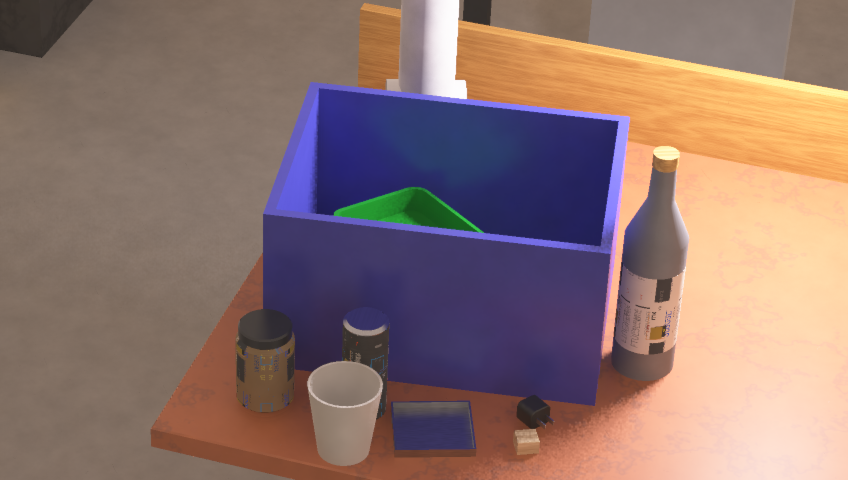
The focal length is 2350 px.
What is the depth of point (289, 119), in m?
4.738
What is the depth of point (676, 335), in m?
2.821
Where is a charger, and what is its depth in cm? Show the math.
Location: (534, 412)
Opposite edges: (520, 401), (546, 422)
Span in the image = √((546 - 520)² + (422 - 401)²) = 33 px
Actual span ≈ 4.0 cm
Distance = focal length × actual span / span in the image = 2350 × 4.0 / 33 = 284.8 cm
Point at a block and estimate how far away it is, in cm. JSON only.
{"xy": [526, 441], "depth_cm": 269.8}
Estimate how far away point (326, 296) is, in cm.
275.2
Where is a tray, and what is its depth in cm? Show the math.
Location: (432, 429)
Opposite edges: (392, 429), (473, 429)
Span in the image = 473 - 392 = 81 px
Actual span ≈ 9.4 cm
Distance = focal length × actual span / span in the image = 2350 × 9.4 / 81 = 272.7 cm
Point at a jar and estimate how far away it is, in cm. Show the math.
Location: (265, 361)
Opposite edges: (265, 309), (265, 412)
Span in the image = 412 - 309 = 103 px
Actual span ≈ 12.1 cm
Distance = focal length × actual span / span in the image = 2350 × 12.1 / 103 = 276.1 cm
